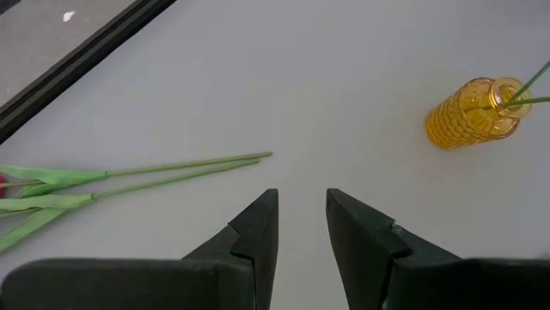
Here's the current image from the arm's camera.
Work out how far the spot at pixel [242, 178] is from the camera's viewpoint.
328 millimetres.
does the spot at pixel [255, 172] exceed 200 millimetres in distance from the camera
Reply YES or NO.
YES.
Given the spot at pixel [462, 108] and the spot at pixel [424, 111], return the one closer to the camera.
The spot at pixel [462, 108].
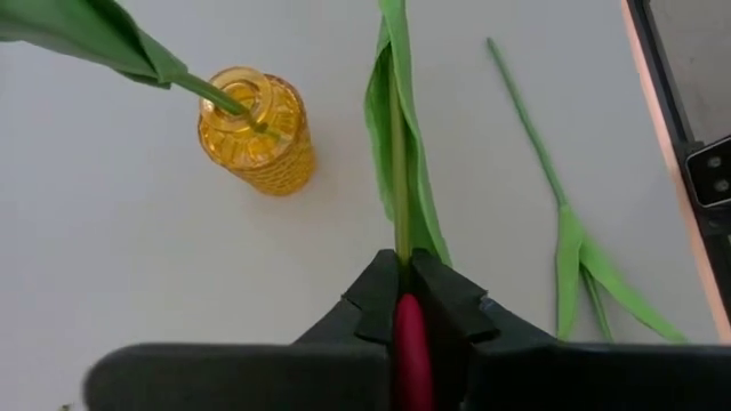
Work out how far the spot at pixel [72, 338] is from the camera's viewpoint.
283 millimetres.
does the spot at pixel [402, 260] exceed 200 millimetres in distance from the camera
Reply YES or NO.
NO.
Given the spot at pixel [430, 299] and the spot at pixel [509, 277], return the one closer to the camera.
The spot at pixel [430, 299].
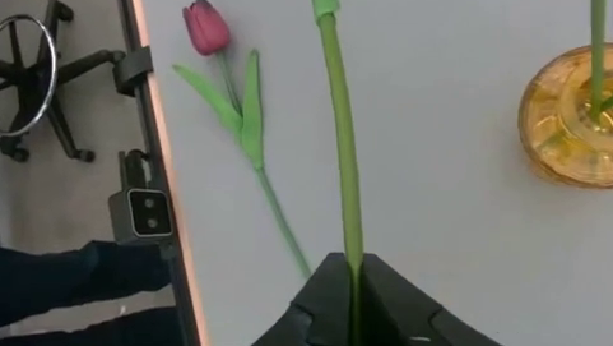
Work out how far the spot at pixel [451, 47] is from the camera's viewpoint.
308 millimetres.
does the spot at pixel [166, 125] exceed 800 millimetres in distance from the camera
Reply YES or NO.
NO.
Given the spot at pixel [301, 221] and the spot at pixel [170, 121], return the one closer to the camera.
The spot at pixel [301, 221].
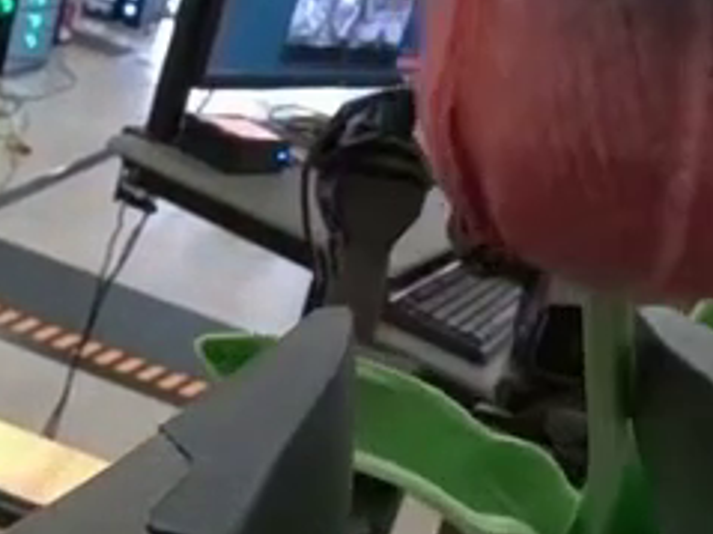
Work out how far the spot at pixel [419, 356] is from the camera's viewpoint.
1176 millimetres.
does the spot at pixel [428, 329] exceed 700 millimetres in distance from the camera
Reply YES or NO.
YES.
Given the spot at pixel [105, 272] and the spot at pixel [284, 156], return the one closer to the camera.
The spot at pixel [284, 156].
